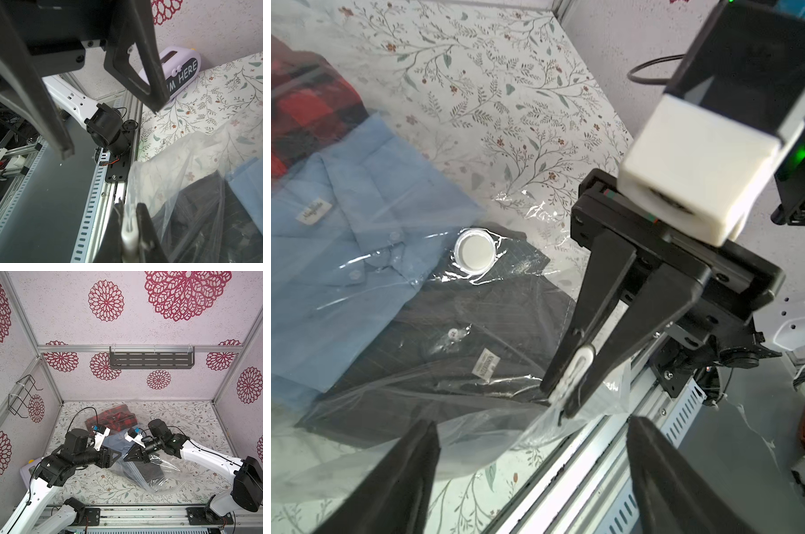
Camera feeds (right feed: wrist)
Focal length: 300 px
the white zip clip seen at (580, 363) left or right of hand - Right
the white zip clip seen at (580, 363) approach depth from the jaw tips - 0.04 m
